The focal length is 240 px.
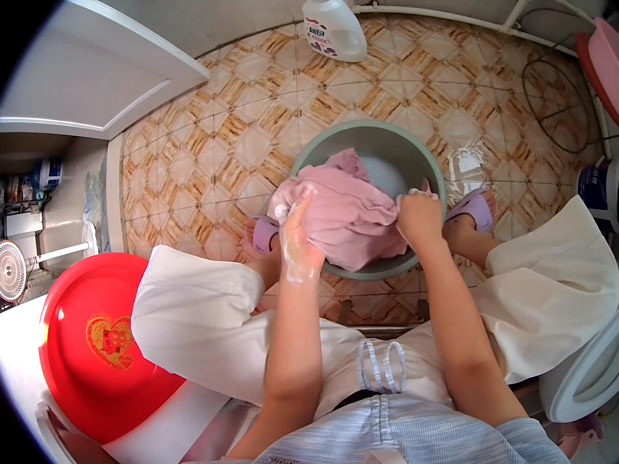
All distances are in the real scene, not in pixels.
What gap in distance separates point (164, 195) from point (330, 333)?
30.54 inches

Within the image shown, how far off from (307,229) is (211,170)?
54.0 cm

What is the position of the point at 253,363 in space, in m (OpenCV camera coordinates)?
(-0.091, 0.202, 0.322)

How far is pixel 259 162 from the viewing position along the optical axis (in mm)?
671

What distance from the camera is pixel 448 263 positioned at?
12.08 inches

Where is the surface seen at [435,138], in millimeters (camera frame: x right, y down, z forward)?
(331, -258, 539)

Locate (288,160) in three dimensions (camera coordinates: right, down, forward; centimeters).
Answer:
(-6.1, -19.9, 64.5)

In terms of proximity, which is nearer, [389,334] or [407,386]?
[407,386]

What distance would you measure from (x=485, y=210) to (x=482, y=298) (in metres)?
0.287

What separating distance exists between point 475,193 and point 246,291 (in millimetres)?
586

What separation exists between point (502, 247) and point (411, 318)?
366 mm

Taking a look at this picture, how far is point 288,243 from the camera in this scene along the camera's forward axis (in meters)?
0.321

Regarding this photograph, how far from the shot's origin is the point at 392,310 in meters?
0.620

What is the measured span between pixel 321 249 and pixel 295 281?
0.059 meters

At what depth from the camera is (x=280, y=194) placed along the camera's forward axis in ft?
1.197

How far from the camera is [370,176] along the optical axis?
60.8 cm

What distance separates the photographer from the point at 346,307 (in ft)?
2.102

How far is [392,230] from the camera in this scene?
1.516ft

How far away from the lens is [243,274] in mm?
406
